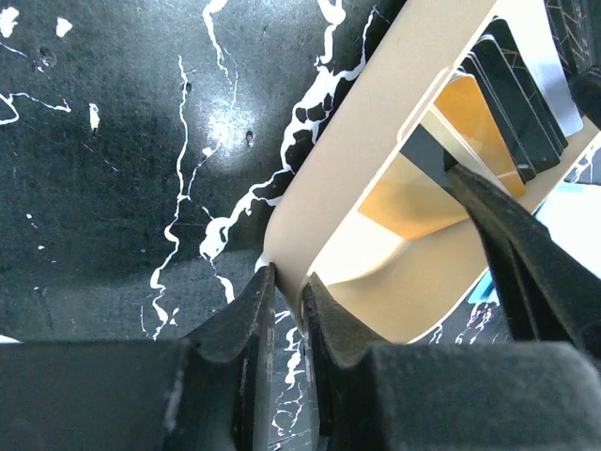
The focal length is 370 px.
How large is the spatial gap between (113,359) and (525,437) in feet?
0.115

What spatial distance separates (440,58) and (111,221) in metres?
0.120

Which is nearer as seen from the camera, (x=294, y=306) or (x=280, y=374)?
(x=294, y=306)

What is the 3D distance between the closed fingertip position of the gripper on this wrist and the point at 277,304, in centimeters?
4.7

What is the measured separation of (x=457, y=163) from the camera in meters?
0.142

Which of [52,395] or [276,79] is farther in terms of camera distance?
[276,79]

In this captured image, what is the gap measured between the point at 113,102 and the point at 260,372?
0.089 m

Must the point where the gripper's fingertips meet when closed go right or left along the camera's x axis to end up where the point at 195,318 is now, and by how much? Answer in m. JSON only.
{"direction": "left", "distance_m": 0.044}

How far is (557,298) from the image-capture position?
98mm

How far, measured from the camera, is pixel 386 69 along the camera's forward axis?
12.5cm

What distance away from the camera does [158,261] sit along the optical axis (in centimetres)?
14.7

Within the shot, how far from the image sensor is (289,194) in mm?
143

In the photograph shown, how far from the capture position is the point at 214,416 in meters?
0.054

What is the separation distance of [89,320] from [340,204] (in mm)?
111

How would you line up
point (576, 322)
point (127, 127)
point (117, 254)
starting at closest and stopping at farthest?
1. point (576, 322)
2. point (127, 127)
3. point (117, 254)

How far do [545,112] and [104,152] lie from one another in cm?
16.4

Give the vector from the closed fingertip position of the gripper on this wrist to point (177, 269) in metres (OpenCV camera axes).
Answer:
(-0.046, -0.002, 0.004)

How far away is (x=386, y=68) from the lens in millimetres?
125

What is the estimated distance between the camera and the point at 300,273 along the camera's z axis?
126mm

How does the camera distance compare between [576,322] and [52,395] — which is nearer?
[52,395]

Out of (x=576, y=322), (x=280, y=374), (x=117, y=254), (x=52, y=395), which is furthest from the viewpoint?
(x=280, y=374)

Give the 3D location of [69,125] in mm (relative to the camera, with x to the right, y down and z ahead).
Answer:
(-67, -31, 109)

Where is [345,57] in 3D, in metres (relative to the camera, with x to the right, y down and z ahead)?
(0.019, -0.063, 0.136)

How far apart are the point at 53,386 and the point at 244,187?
0.389 feet

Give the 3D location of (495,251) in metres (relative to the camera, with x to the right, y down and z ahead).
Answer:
(0.076, 0.009, 0.138)

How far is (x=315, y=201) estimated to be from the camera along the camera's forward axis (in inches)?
5.12

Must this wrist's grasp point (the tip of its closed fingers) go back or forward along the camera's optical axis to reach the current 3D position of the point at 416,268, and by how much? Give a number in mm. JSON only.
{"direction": "forward", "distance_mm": 46}
